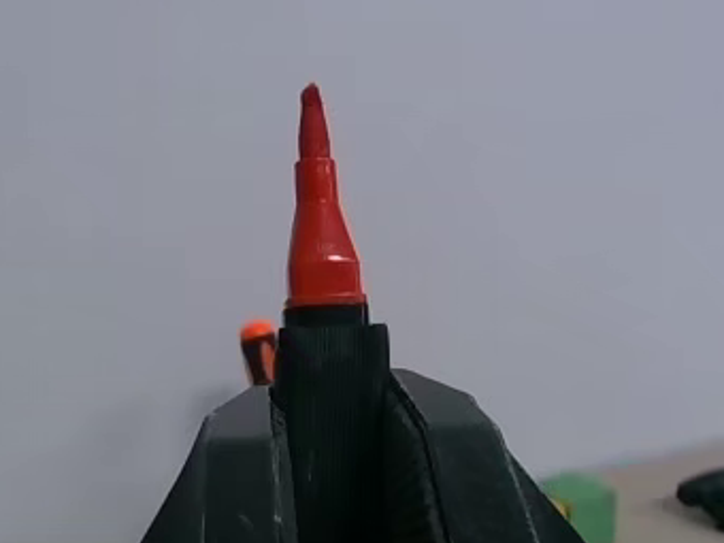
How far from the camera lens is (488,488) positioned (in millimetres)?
72

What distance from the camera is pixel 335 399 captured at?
91 millimetres

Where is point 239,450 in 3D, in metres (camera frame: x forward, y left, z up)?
(0.075, 0.011, -0.016)

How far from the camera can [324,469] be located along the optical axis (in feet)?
0.289

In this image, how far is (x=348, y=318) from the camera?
9.6cm

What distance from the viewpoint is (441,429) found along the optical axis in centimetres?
7.9

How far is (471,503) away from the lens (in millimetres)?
70

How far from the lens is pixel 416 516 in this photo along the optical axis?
7.3 centimetres

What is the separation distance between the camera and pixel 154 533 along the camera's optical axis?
0.067 metres

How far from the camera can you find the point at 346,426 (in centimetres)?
9.0
